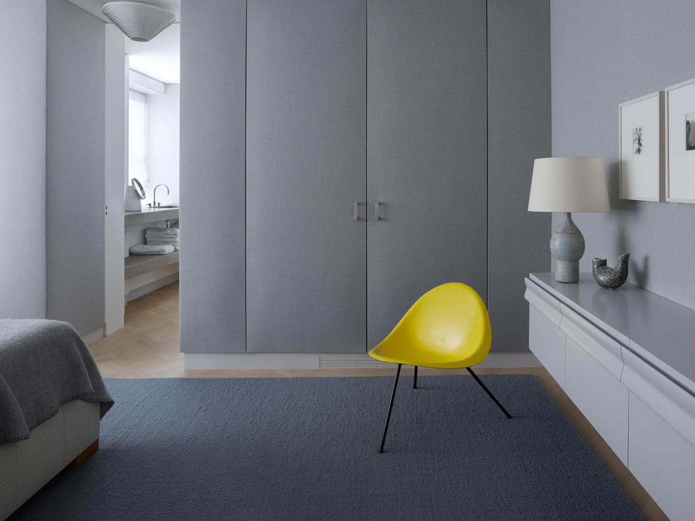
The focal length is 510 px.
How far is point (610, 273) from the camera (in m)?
2.299
